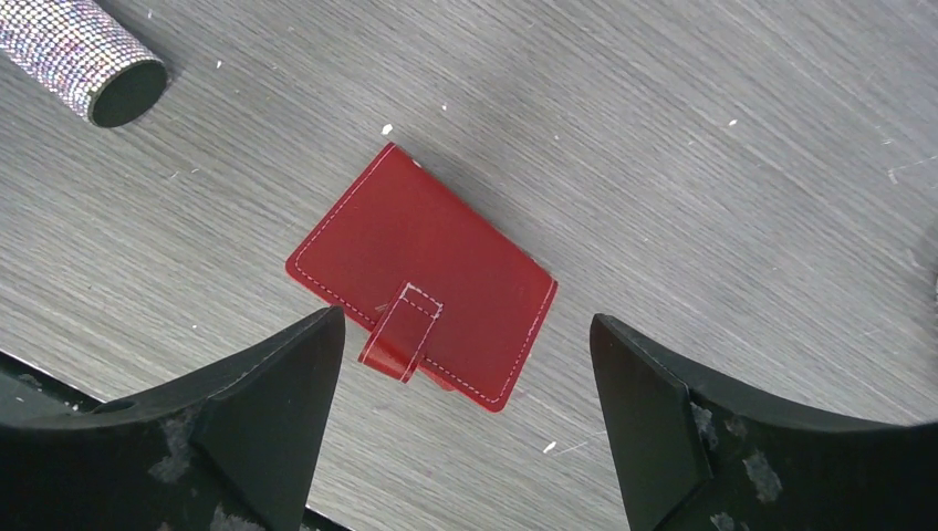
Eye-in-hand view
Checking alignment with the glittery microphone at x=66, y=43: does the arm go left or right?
left
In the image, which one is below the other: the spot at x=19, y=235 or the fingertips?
the fingertips
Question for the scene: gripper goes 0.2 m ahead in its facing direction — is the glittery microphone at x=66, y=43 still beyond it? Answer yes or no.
no
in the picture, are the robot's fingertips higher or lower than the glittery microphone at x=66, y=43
lower
